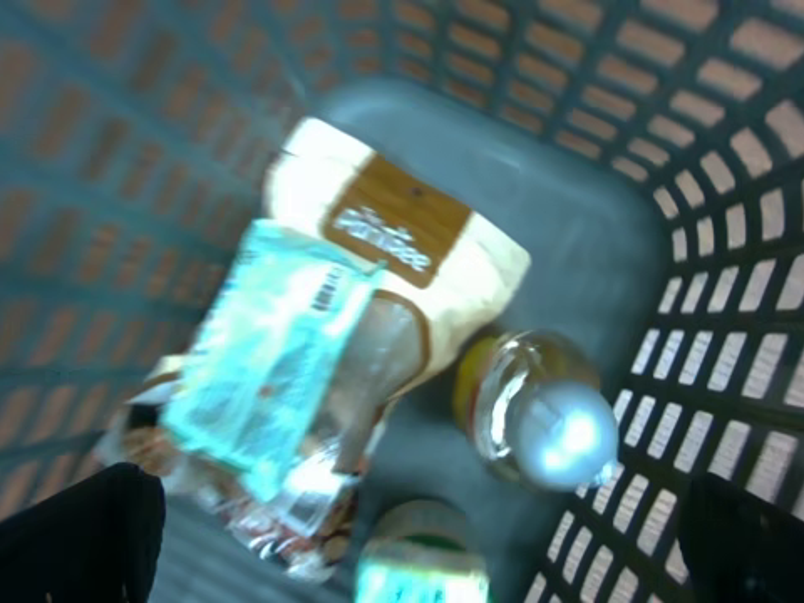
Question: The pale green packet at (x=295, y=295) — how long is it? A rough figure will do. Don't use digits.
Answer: Twelve centimetres.

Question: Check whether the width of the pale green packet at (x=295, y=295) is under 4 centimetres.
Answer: Nope.

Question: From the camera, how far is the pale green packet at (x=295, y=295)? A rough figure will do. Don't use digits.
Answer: Twenty-eight centimetres.

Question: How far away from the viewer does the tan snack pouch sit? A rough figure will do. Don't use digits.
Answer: Thirty centimetres.

